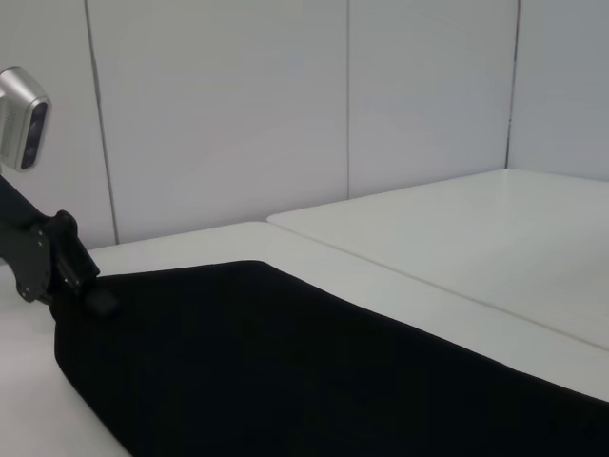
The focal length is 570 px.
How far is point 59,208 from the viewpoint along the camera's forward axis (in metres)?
0.730

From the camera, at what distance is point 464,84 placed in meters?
1.078

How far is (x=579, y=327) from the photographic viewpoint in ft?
1.582

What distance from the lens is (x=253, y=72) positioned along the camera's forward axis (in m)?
0.837

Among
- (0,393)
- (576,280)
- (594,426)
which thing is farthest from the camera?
(576,280)

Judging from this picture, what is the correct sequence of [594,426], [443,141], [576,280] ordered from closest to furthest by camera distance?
1. [594,426]
2. [576,280]
3. [443,141]

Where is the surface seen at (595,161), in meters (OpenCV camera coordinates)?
(0.517, -0.124, 1.056)

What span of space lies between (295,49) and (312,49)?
0.101ft

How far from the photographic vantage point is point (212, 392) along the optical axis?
38.7 cm

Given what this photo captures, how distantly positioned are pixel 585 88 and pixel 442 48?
268mm

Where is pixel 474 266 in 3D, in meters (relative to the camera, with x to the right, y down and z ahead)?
(0.179, 0.040, 0.633)

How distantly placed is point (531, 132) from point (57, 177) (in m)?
0.867

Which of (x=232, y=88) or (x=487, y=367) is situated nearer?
(x=487, y=367)

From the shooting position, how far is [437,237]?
0.743m

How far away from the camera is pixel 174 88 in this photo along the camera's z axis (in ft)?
2.556

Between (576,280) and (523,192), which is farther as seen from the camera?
(523,192)

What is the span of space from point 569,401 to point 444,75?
0.784 metres

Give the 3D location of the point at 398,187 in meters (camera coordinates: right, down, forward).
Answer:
(0.160, -0.078, 1.048)

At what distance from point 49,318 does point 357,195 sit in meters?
0.581

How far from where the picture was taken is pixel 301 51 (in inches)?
34.35

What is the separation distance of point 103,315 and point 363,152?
1.980 feet

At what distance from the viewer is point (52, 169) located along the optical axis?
2.352ft

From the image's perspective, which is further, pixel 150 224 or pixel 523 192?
pixel 523 192
